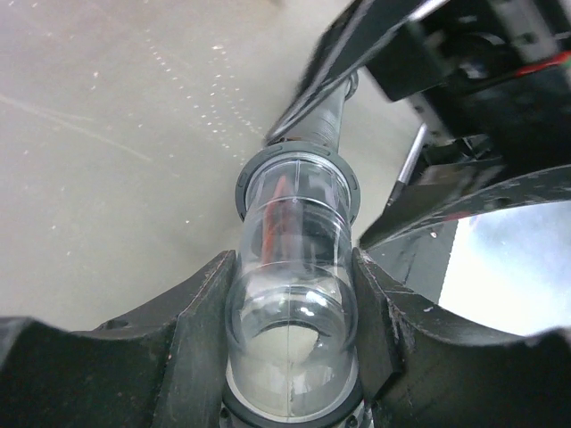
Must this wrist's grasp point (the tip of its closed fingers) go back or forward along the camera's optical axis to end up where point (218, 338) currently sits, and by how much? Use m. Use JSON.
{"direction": "back", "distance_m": 0.032}

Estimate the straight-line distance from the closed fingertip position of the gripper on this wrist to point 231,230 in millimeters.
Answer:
239

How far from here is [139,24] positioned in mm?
436

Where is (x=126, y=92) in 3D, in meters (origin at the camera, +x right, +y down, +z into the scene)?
(-0.186, -0.139, 0.393)

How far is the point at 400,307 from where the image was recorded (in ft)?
0.287

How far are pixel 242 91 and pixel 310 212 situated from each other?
362 mm

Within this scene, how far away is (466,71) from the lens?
0.590ft

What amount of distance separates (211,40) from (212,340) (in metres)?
0.465

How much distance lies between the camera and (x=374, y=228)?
21.9 cm

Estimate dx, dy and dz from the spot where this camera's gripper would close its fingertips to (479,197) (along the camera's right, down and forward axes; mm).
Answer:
(97, -28, 30)

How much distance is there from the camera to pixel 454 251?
1.621 ft

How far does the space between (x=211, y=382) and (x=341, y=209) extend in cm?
9.2

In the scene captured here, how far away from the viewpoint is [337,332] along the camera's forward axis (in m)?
0.109

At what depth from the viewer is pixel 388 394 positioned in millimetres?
90

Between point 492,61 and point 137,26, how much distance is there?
427mm

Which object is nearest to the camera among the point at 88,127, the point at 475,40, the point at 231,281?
the point at 231,281

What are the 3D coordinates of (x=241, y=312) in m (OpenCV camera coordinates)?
(-0.016, 0.031, 0.111)

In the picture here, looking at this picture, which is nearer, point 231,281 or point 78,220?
point 231,281

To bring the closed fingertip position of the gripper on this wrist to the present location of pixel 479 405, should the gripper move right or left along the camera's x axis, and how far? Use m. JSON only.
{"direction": "right", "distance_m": 0.028}

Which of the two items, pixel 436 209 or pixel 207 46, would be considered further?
pixel 207 46

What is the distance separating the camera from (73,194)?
12.98 inches

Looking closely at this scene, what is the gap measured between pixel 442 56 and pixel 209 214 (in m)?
0.270

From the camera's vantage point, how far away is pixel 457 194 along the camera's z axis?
187mm

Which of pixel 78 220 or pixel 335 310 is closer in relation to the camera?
pixel 335 310

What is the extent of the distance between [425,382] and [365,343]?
0.169 ft

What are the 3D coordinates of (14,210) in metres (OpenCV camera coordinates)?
(-0.244, -0.003, 0.305)

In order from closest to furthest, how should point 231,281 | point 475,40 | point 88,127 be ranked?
point 231,281
point 475,40
point 88,127
